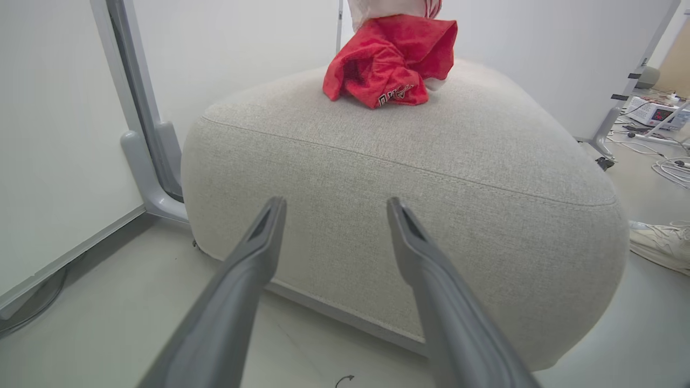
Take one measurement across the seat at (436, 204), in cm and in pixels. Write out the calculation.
Actual size ~ 50.8 cm
Endpoints: (210, 108), (620, 282)
Size in pixels = sqrt((620 - 210)**2 + (282 - 108)**2) = 445 px
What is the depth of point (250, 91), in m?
0.39
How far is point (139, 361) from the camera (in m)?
0.39
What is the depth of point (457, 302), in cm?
6.2
